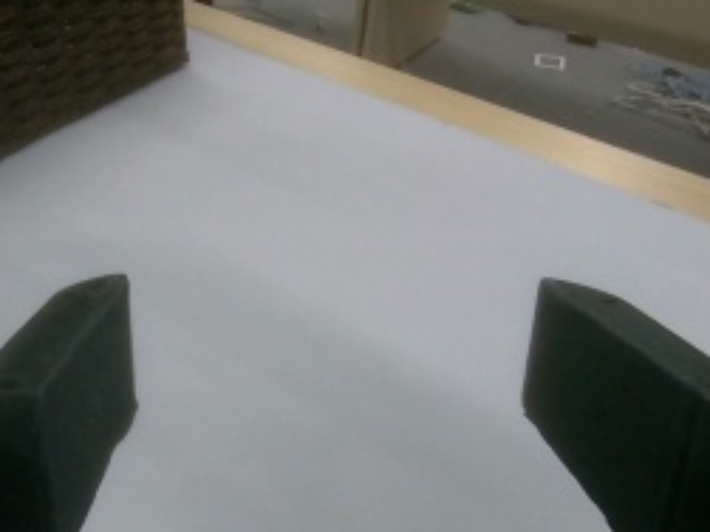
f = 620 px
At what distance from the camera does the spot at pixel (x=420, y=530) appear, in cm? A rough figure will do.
The camera is 23cm from the spot at pixel (x=420, y=530).
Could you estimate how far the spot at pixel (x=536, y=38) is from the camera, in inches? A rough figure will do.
The depth is 88in.
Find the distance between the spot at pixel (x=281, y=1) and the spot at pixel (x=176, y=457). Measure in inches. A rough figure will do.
88in
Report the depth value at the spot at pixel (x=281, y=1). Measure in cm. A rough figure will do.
Estimated at 221cm.
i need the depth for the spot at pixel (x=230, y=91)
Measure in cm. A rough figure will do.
The spot at pixel (x=230, y=91) sits about 46cm away.
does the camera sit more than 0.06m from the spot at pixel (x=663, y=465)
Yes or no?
Yes.
